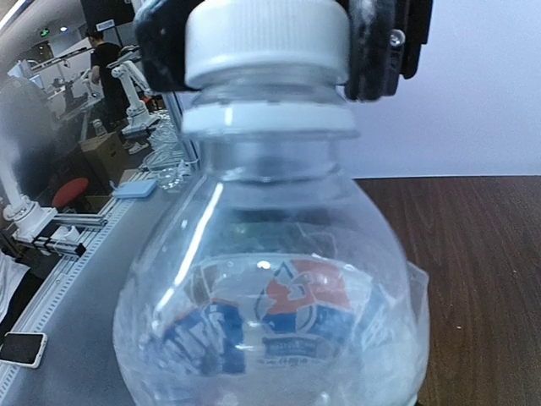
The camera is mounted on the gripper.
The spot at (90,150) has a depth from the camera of 89.6 in.
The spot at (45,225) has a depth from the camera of 28.0 in.
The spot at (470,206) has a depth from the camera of 18.8 in.
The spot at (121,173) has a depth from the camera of 102.5 in.
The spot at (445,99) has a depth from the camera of 20.0 in.
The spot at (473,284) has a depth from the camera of 13.9 in.
